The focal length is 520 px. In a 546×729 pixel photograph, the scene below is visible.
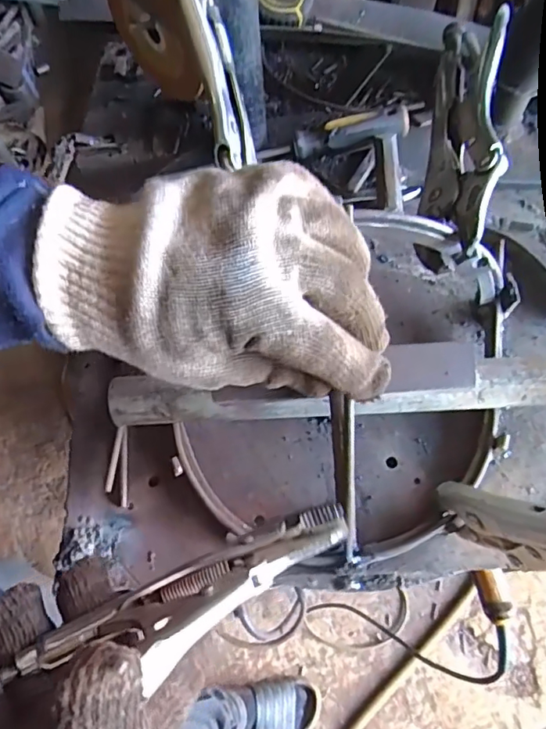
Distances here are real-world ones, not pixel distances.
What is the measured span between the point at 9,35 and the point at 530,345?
1821 millimetres

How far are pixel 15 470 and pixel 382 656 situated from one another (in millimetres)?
900

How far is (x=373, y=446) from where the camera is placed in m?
0.366

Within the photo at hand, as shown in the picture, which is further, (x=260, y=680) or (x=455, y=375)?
(x=260, y=680)

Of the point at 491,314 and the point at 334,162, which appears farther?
the point at 334,162

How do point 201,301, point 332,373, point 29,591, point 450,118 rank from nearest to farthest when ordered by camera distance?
point 201,301, point 332,373, point 29,591, point 450,118

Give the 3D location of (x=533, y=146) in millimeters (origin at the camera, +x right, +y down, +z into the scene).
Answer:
(264, -221, 527)

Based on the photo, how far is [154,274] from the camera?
0.677 feet

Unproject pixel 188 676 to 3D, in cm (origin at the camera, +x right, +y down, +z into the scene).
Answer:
(-3.6, 13.2, 22.4)

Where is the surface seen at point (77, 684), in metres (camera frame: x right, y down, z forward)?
(-0.056, 0.092, 0.152)

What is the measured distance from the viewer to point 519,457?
1.176 ft

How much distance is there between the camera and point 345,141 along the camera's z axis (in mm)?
476

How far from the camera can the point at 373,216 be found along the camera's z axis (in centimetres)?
29.5

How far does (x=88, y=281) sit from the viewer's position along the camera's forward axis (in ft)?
0.705

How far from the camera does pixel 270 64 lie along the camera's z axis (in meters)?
0.605

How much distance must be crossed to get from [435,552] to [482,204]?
0.217m

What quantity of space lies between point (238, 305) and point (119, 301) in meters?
0.051

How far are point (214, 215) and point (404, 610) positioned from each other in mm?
1074

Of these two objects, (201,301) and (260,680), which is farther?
(260,680)

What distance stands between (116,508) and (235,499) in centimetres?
8.0

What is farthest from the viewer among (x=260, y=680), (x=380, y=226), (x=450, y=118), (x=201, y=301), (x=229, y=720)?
(x=260, y=680)

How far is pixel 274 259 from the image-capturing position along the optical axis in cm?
20.8

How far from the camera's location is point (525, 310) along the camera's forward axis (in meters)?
0.402
